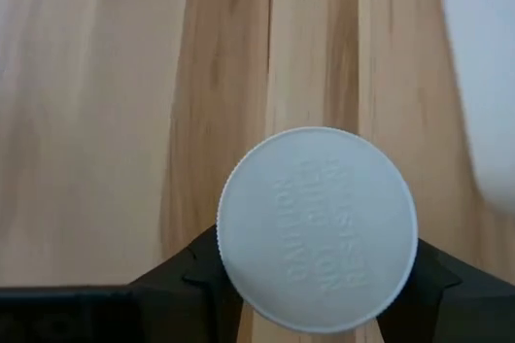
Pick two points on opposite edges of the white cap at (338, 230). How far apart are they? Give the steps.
Actual size: about 4.7 cm
Opposite edges: (217, 230), (416, 230)
Apparent size = 416 - 217 = 199 px
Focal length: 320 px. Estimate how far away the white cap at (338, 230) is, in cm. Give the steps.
Depth = focal length * actual size / apparent size = 320 * 4.7 / 199 = 7.6 cm
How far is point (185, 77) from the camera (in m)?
0.157
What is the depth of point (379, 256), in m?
0.073
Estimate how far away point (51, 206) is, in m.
0.142
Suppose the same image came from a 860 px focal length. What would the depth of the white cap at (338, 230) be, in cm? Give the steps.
Depth = focal length * actual size / apparent size = 860 * 4.7 / 199 = 20.3 cm
